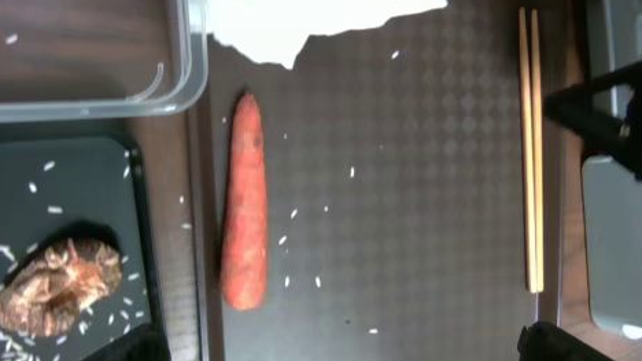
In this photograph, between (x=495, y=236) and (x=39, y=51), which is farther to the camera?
(x=495, y=236)

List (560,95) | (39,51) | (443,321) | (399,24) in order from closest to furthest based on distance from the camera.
1. (39,51)
2. (560,95)
3. (399,24)
4. (443,321)

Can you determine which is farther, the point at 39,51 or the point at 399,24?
the point at 399,24

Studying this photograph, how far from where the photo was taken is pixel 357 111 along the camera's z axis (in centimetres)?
32.2

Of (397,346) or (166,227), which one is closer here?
(166,227)

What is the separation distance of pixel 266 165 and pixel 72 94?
4.75 inches

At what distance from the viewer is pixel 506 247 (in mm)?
372

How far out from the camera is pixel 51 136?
264mm

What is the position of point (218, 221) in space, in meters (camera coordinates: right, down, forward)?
(-0.066, 0.027, 0.294)

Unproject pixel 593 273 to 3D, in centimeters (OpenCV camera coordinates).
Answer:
(25.5, 8.8, 39.9)

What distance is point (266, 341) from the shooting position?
31.1 cm

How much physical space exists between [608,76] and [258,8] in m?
0.210

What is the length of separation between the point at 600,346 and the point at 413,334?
0.217m

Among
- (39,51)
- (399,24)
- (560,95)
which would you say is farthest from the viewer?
(399,24)

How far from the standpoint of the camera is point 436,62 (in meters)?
0.340

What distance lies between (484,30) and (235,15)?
0.201m

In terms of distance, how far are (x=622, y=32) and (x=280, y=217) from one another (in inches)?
12.29

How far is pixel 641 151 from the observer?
228 mm

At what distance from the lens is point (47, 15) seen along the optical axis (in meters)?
0.261

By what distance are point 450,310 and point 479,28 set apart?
229mm

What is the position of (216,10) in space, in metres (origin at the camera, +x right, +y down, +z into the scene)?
(-0.060, -0.099, 0.264)

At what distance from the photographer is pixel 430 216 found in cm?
34.6

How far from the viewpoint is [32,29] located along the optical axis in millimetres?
259
